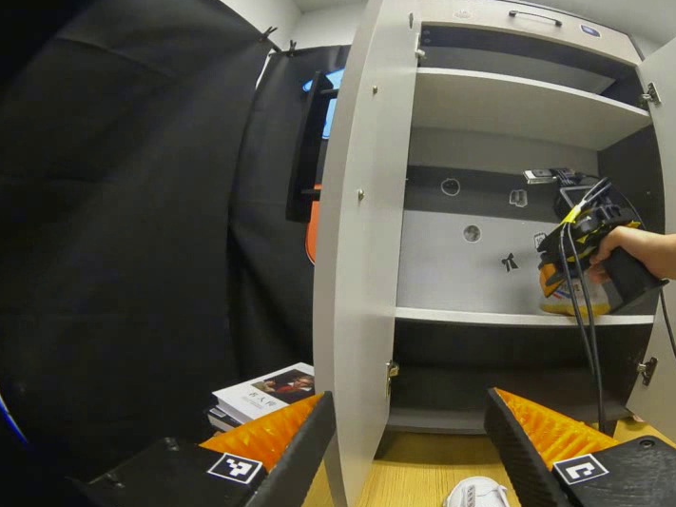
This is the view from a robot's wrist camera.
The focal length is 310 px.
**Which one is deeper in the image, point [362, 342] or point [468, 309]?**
Point [468, 309].

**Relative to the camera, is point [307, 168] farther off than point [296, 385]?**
Nope.

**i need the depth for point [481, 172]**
0.610 m.

